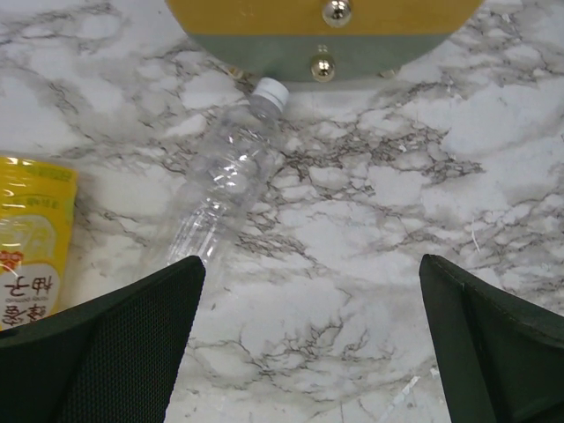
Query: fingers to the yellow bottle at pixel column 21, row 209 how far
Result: Looks like 25.9cm.
